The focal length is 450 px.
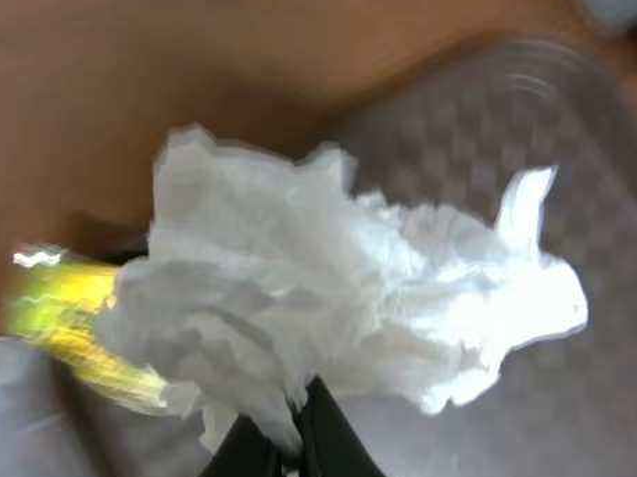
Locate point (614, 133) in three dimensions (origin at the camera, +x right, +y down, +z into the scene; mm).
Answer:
(136, -48, 216)

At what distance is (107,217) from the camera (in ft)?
0.660

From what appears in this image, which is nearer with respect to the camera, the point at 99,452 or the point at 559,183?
the point at 99,452

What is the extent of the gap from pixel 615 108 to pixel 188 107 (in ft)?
0.653

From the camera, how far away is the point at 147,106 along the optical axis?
0.680 ft

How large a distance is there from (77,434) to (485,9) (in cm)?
27.3

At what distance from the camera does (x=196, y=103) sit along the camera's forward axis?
0.209 metres

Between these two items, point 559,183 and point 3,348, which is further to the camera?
point 559,183

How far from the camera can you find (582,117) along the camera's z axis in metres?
0.216

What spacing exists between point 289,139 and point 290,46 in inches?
1.82

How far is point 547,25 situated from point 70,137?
23.3 cm

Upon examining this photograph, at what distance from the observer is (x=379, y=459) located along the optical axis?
0.198m

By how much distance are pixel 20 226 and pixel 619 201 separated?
0.277 meters

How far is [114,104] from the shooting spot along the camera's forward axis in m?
0.206

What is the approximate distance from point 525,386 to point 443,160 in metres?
0.107

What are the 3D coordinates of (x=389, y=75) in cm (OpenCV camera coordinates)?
(3.3, -7.7, 21.5)

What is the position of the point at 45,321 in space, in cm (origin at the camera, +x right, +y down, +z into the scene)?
(-11.6, 3.5, 18.2)

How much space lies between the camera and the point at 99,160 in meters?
0.204

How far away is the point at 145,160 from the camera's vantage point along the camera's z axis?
20.5cm

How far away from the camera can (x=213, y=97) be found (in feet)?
0.687

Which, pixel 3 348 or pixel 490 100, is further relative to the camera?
pixel 490 100
